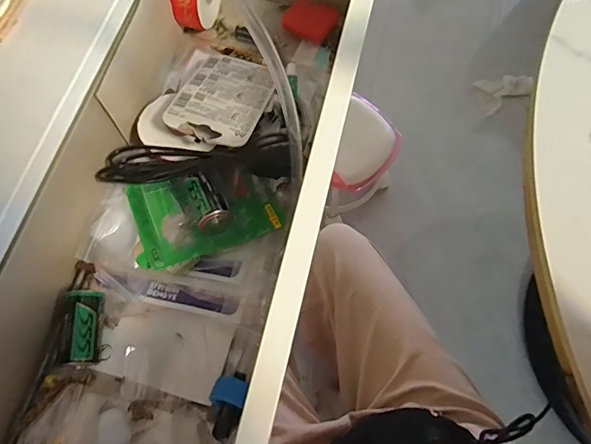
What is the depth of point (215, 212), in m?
0.380
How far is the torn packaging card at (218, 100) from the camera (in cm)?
42.0
